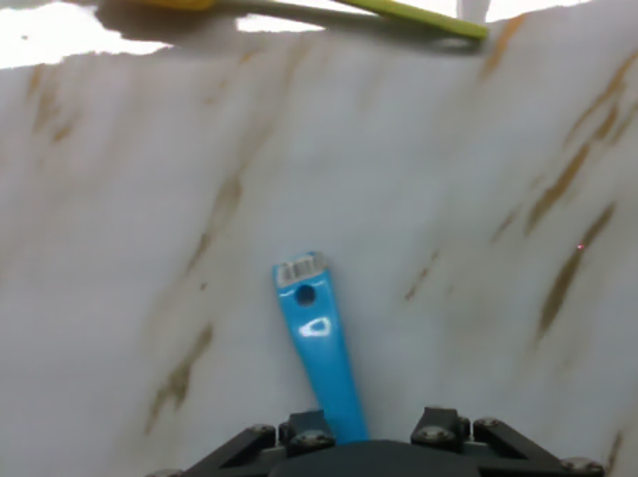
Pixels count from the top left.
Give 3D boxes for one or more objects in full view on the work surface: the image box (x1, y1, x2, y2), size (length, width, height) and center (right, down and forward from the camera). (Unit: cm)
- blue plastic peeler: [274, 252, 369, 444], [8.3, 2.4, 1.7], [0.2, 4.8, 27.8] cm

